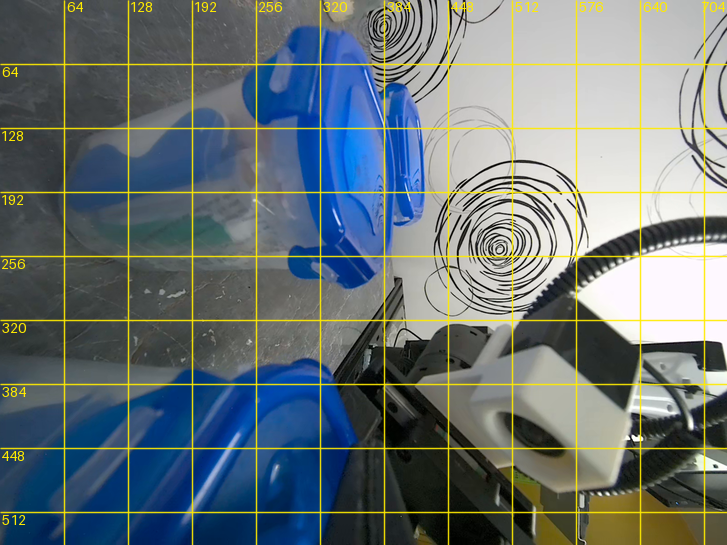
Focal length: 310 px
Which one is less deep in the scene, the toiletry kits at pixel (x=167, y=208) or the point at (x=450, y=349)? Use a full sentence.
Depth-wise, of the toiletry kits at pixel (x=167, y=208) and the point at (x=450, y=349), the nearer is the toiletry kits at pixel (x=167, y=208).
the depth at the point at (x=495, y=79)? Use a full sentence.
The distance from the camera to the point at (x=495, y=79) is 60.1 centimeters.
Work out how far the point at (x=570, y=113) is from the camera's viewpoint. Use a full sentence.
The point at (x=570, y=113) lies at roughly 57.8 centimeters from the camera.
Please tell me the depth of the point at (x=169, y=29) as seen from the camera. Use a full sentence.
The camera's distance to the point at (x=169, y=29) comes out to 20.3 centimeters.
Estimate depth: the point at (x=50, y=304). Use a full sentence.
From where the picture was taken, the point at (x=50, y=304) is about 14.2 centimeters away.
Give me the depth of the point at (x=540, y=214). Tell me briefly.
The point at (x=540, y=214) sits 63.7 centimeters from the camera.
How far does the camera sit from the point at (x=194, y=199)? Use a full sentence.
By my estimate, the point at (x=194, y=199) is 11.6 centimeters from the camera.
